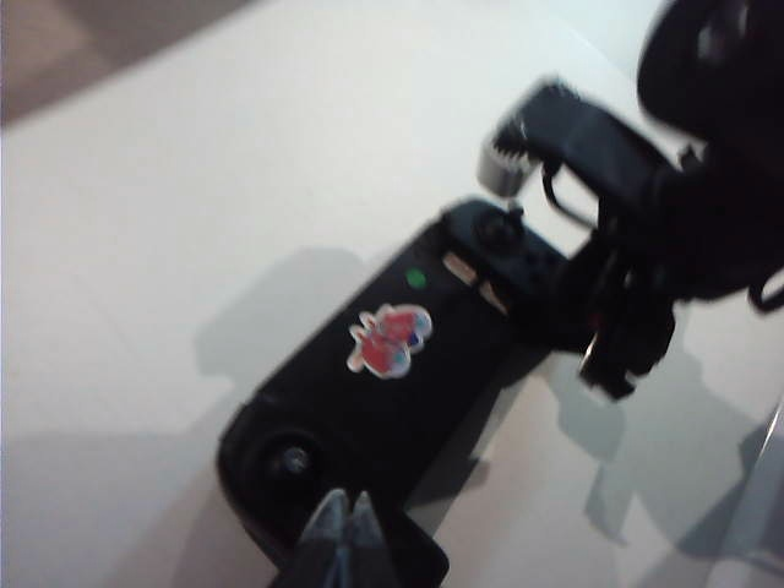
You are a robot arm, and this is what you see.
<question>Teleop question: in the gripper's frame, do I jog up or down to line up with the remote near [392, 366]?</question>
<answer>down</answer>
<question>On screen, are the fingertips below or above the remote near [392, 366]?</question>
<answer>below</answer>
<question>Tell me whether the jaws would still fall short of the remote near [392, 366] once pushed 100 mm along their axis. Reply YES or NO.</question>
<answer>YES</answer>
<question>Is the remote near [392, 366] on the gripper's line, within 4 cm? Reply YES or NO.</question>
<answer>NO</answer>
